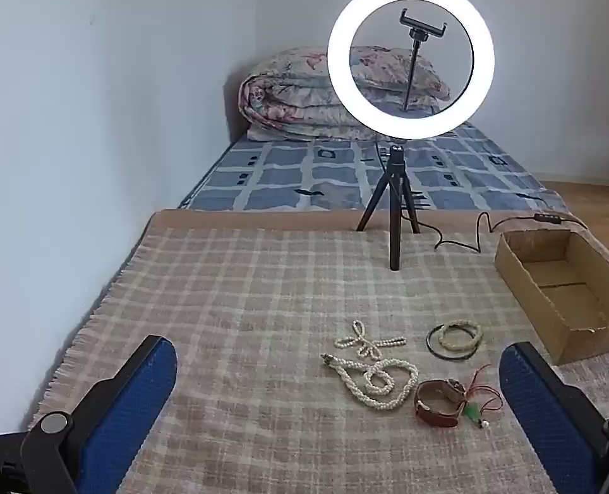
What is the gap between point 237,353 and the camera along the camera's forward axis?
483 mm

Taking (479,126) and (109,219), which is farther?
(479,126)

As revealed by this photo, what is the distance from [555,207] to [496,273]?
0.432m

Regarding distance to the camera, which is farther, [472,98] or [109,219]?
[109,219]

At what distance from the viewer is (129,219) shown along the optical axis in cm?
69.2

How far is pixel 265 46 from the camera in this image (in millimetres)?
1632

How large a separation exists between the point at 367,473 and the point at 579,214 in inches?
67.58

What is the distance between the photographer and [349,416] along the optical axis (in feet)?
1.306

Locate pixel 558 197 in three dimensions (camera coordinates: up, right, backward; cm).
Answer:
(13.1, 69.4, -90.0)

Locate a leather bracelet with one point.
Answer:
(438, 402)

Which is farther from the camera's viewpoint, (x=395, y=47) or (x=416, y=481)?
(x=395, y=47)

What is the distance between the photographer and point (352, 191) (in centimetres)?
94.0

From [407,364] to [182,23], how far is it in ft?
2.980

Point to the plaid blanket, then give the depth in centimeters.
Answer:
[270, 464], 35.1 centimeters

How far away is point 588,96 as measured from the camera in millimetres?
1554

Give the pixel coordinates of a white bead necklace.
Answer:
[378,382]

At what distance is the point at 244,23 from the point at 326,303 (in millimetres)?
1334

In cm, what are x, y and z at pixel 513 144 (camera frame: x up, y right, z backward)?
(53.1, 108.1, -176.5)

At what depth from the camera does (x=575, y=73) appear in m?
1.504

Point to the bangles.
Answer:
(455, 336)

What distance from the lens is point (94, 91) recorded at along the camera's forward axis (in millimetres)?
531
